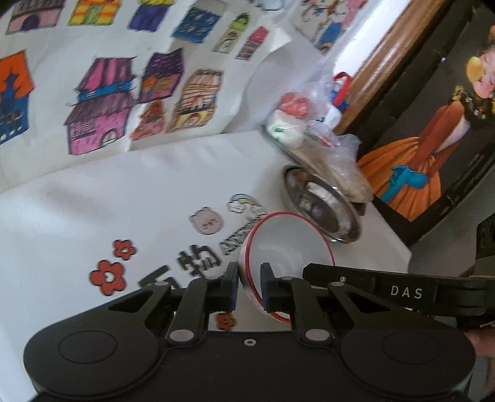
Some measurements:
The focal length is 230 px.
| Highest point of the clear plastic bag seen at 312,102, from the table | 0.15 m |
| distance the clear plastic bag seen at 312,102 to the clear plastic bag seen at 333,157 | 0.14 m |
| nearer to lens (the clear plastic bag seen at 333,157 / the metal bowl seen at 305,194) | The metal bowl |
